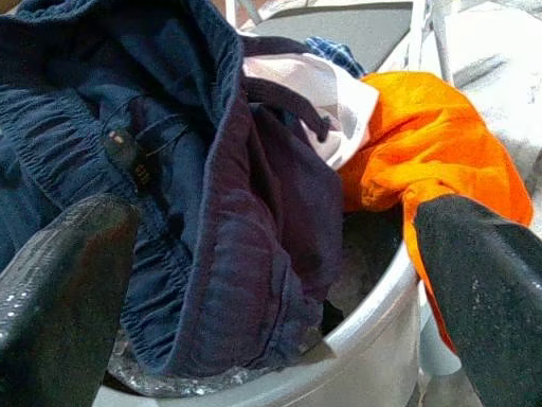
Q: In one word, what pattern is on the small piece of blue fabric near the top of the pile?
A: Plaid
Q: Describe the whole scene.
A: A pale, round-rimmed container is piled with clothes or fabric, including dark navy, white and bright orange pieces. Two dark gripper fingers reach in from the lower left and lower right. Behind the container there is a grey panel with a pale metal frame.
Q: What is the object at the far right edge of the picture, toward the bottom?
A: It is a dark, rounded gripper finger.
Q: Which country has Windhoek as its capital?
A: Windhoek is the capital of Namibia.
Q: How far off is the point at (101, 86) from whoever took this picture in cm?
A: 22.4
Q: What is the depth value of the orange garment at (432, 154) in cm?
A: 25.5
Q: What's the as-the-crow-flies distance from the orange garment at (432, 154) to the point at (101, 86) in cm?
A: 19.0
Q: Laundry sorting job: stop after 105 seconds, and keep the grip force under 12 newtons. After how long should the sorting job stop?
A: The job should stop after 105 seconds.
